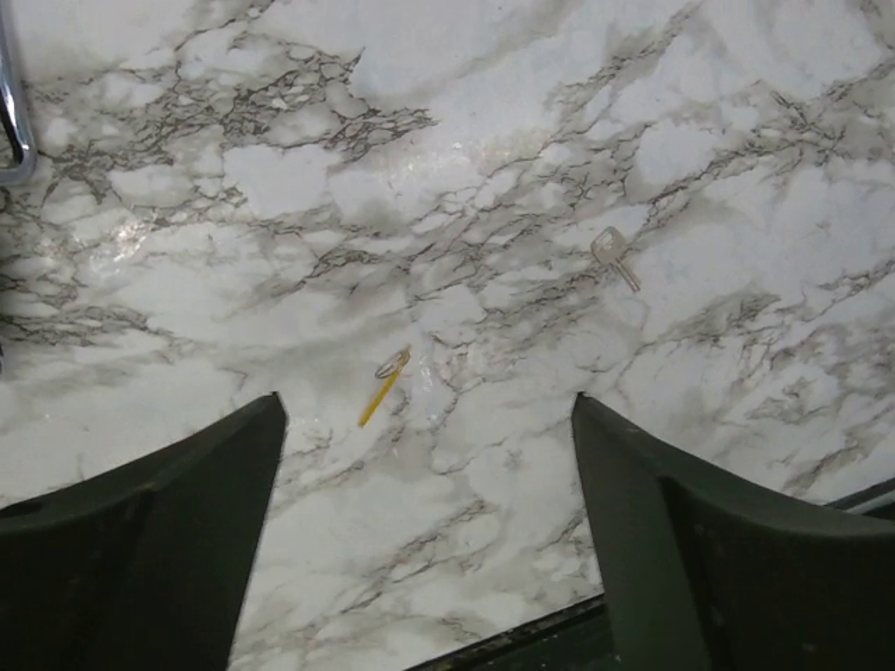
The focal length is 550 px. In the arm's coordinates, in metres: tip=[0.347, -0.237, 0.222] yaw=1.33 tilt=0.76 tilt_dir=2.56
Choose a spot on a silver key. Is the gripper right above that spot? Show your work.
Silver key: pixel (610, 245)
Spot straight below the gripper: (342, 319)
Gap right in the picture ~ 0.188 m
Gap up in the picture ~ 0.047 m
Picture right, in the arm's axes = (cos(yaw), sin(yaw)) = (cos(1.33), sin(1.33)) = (0.238, 0.971)
Picture up, in the arm's axes = (-sin(yaw), cos(yaw)) = (-0.971, 0.238)
Move = gap right * picture right + gap up * picture up = 0.188 * (0.238, 0.971) + 0.047 * (-0.971, 0.238) = (-0.001, 0.194) m
Goal = tip + move = (0.347, -0.237) + (-0.001, 0.194) = (0.346, -0.043) m
Distance to move = sqrt((-0.001)**2 + 0.194**2) = 0.194 m
Lined up (within 0.02 m)? 0.194 >= 0.02, so no
